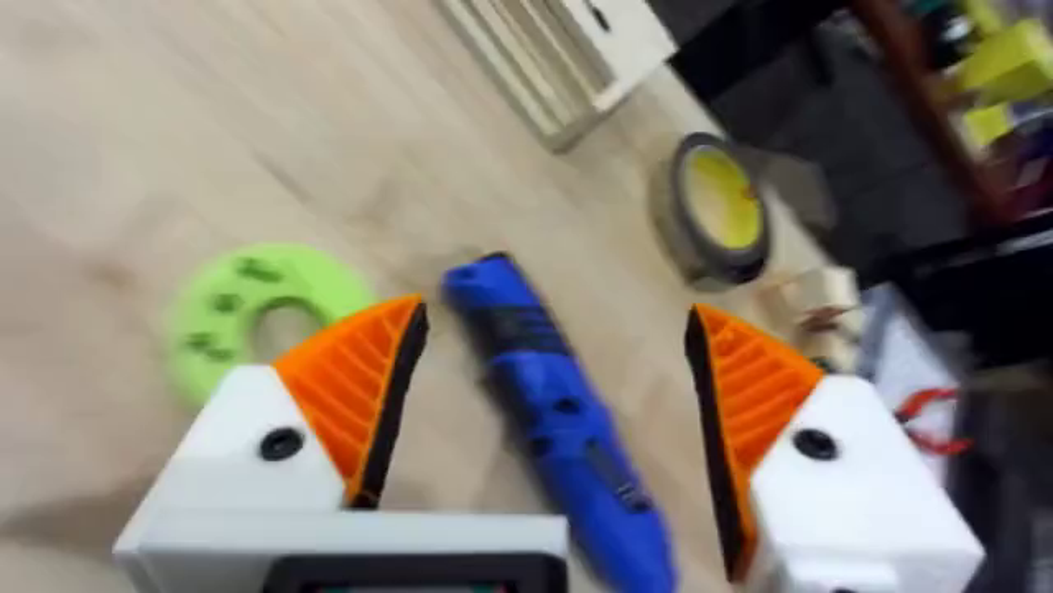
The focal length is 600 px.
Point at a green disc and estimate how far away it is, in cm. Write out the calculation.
Position in the image: (269, 277)
Edge pixels: (170, 355), (331, 259)
Size in the image = sqrt((331 - 170)**2 + (355 - 259)**2) = 187 px
Physical size ~ 7.6 cm
Depth = focal length * physical size / size in the image = 600 * 7.6 / 187 = 24.4 cm
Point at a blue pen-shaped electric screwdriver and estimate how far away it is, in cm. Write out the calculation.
Position in the image: (535, 378)
Edge pixels: (529, 448), (604, 406)
Size in the image = sqrt((604 - 529)**2 + (448 - 406)**2) = 86 px
Physical size ~ 4.4 cm
Depth = focal length * physical size / size in the image = 600 * 4.4 / 86 = 30.7 cm
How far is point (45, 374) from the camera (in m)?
0.229
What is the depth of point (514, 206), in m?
0.371
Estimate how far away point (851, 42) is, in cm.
278.5
